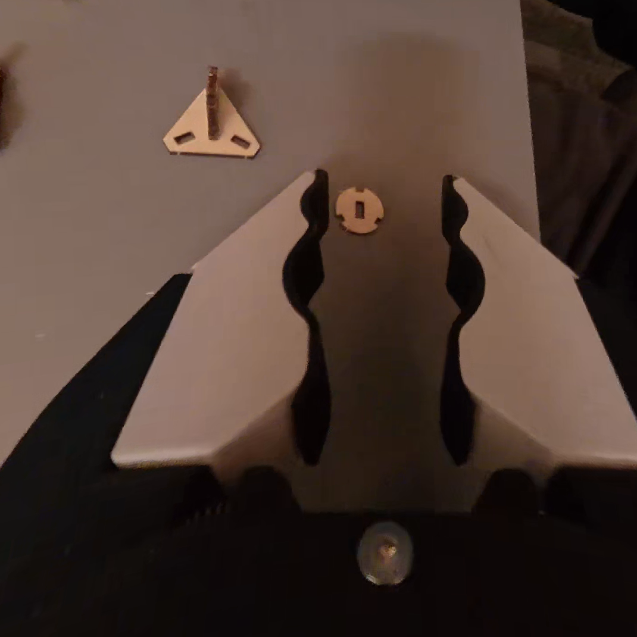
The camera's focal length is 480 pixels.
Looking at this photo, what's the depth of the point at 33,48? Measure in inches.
6.1 inches
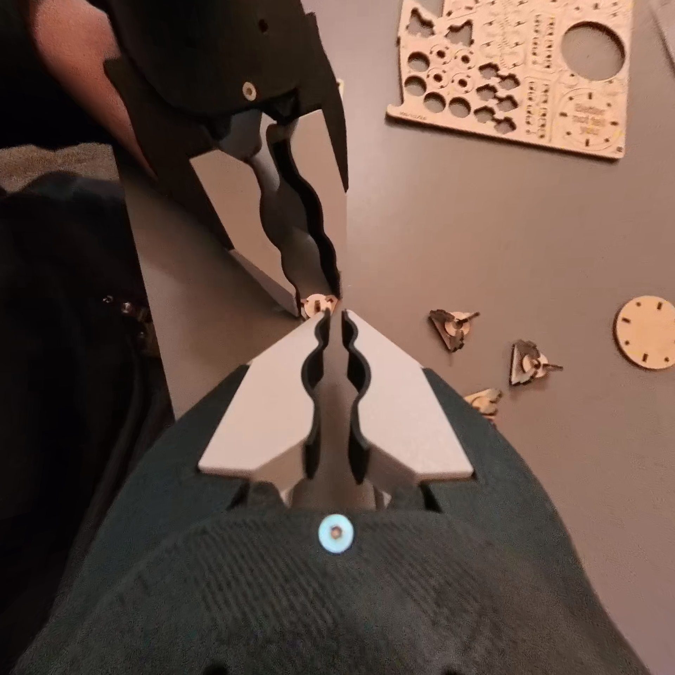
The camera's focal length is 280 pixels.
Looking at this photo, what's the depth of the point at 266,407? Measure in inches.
3.1 inches
